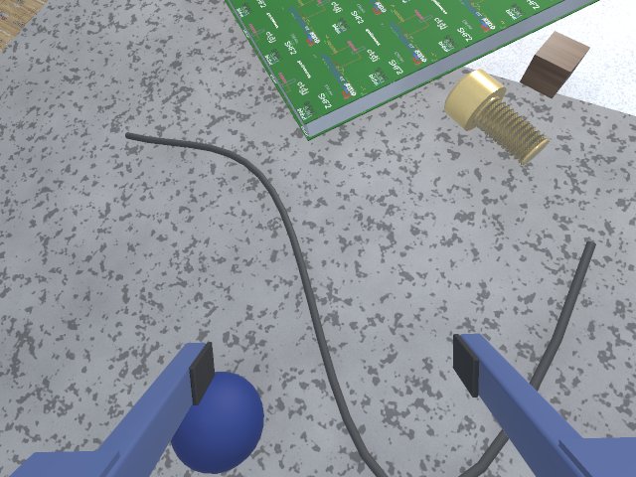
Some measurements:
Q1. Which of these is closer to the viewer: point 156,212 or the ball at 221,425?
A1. the ball at 221,425

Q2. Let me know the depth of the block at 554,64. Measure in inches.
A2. approx. 8.9 inches

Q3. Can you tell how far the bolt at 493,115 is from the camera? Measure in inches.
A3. approx. 8.6 inches

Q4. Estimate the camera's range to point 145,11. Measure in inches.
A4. approx. 12.1 inches

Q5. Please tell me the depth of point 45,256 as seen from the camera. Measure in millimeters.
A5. approx. 240 millimeters

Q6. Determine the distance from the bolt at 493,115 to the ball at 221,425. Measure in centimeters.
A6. approx. 21.4 centimeters

